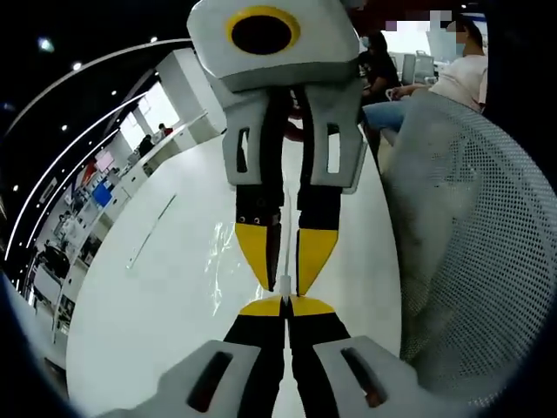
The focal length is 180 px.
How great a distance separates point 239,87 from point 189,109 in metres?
4.801

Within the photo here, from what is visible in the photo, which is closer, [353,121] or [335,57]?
[335,57]

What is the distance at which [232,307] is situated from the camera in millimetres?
213

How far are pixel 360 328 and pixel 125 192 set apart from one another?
2.684 meters

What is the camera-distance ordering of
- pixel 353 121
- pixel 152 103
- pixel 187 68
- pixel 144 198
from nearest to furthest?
1. pixel 353 121
2. pixel 144 198
3. pixel 187 68
4. pixel 152 103

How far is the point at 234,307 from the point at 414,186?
288 millimetres

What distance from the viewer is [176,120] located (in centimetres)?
436.3

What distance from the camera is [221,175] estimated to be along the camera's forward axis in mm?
504

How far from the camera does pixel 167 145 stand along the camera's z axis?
2.673 m

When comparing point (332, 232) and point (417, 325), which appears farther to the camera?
point (417, 325)

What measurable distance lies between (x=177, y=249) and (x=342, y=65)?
402 mm

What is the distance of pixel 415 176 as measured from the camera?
0.196 meters

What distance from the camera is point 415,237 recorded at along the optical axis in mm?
181

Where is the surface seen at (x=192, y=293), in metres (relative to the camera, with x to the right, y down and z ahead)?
(-0.146, 0.136, 0.248)

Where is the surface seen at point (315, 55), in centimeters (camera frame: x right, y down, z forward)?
(1.5, -7.3, 6.3)

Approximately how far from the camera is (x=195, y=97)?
10.978 feet

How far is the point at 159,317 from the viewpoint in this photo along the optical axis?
0.741 feet

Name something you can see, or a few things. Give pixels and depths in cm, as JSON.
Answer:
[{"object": "table", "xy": [157, 296], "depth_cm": 26.2}, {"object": "bag", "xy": [228, 261], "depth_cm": 27.2}]
